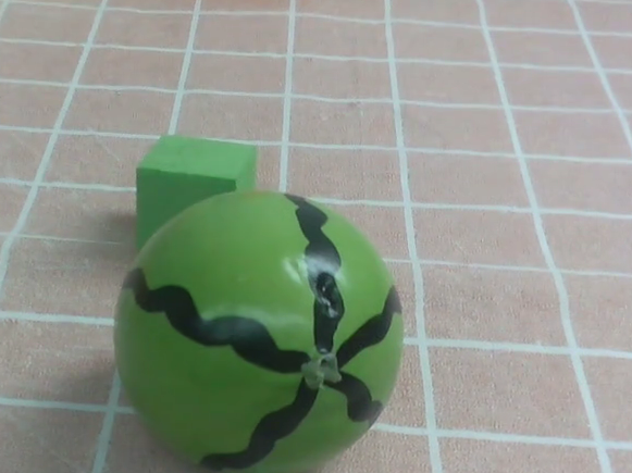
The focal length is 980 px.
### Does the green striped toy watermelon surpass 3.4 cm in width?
Yes.

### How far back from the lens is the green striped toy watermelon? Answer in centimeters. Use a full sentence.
The green striped toy watermelon sits 20.1 cm from the camera.

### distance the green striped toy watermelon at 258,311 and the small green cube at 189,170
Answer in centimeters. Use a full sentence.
The distance from the green striped toy watermelon at 258,311 to the small green cube at 189,170 is 8.6 cm.

